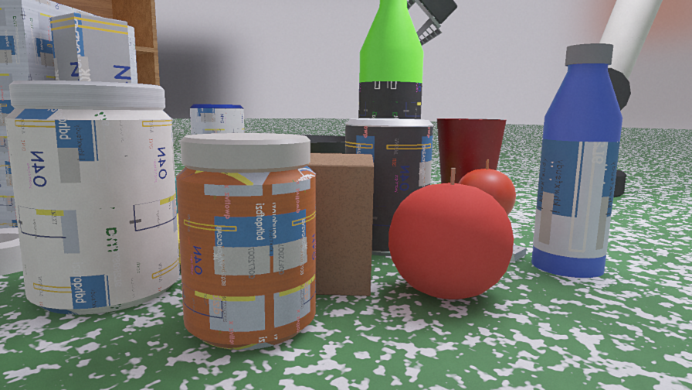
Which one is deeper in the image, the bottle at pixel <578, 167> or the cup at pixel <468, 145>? cup
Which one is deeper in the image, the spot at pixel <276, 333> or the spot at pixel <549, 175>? spot at pixel <549, 175>
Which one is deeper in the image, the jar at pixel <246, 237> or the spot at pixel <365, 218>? spot at pixel <365, 218>
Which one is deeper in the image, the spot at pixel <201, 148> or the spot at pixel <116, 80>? spot at pixel <116, 80>
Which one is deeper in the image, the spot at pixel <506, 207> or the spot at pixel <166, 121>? spot at pixel <506, 207>
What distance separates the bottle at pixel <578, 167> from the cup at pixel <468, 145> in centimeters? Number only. 22.8
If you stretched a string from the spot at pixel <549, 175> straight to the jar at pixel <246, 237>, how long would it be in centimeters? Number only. 23.5
